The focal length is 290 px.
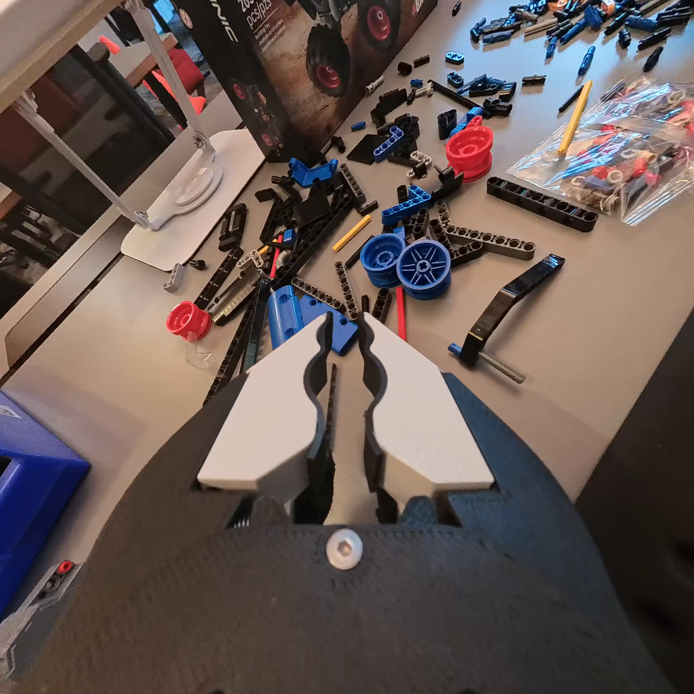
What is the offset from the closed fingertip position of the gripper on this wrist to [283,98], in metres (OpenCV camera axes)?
(-0.056, -0.205, 0.106)

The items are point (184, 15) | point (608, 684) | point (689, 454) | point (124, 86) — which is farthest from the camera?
point (124, 86)

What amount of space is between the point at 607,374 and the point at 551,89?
8.96 inches

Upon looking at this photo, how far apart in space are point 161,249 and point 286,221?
18.0cm

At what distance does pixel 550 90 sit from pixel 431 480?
11.95 inches

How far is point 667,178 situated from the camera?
6.10 inches

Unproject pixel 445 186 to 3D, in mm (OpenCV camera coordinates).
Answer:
(68, -111, 201)

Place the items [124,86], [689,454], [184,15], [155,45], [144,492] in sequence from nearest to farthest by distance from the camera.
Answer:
1. [144,492]
2. [689,454]
3. [184,15]
4. [155,45]
5. [124,86]

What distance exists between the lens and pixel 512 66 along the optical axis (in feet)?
0.811

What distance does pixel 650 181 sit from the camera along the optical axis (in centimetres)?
15.5

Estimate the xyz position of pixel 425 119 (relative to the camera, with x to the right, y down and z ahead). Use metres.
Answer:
(0.070, -0.205, 0.262)

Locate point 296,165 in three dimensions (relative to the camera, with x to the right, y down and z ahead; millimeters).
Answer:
(-49, -176, 282)

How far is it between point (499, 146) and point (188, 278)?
0.983 ft

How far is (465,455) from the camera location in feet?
0.226

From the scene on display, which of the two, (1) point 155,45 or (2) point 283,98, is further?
(1) point 155,45

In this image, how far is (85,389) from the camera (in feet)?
0.938

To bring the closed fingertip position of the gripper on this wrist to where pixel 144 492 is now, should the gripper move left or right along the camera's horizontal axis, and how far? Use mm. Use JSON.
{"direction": "left", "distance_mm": 43}

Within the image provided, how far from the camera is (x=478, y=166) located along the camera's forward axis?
205 mm

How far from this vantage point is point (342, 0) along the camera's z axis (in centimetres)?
26.0

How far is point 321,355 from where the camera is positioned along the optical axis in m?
0.104

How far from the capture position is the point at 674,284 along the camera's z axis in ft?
0.451

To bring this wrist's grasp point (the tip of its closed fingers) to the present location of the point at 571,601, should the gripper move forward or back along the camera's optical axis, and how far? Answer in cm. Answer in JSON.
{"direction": "back", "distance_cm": 10.5}

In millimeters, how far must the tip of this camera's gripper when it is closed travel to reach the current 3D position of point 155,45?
373

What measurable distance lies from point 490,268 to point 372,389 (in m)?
0.122

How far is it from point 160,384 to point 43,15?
27.9cm

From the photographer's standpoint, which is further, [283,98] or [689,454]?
[283,98]

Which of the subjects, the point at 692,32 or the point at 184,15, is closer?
the point at 692,32
